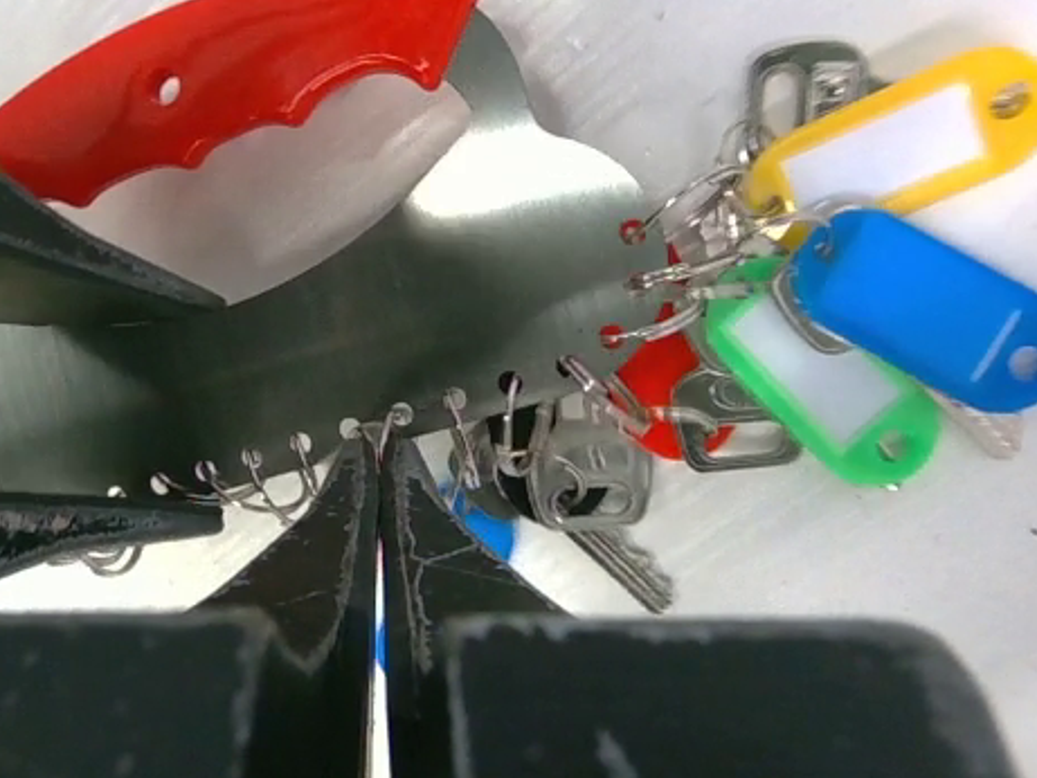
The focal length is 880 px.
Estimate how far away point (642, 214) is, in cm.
15.3
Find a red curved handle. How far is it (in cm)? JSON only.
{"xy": [241, 59], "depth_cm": 15.6}
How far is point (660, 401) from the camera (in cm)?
16.1
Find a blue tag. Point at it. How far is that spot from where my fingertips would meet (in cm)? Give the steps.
Where the fingertips would meet: at (382, 455), depth ≈ 14.9 cm
Blue tag: at (896, 291), depth ≈ 14.6 cm
Forward = object depth - fingertip depth = 14.6 - 14.9 = -0.3 cm
Right of the fingertips ≈ 8.6 cm
Down from the fingertips ≈ -2.8 cm
Distance = √(forward² + right² + down²) = √((-0.3)² + 8.6² + (-2.8)²) = 9.0 cm
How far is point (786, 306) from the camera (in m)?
0.156
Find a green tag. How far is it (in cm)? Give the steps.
Location: (851, 408)
Opposite edges: (707, 315), (925, 460)
Span in pixels = √((925 - 707)² + (460 - 315)²) = 262 px
Actual span ≈ 4.5 cm
Depth = focal length · actual span / span in pixels = 880 · 4.5 / 262 = 15.1 cm
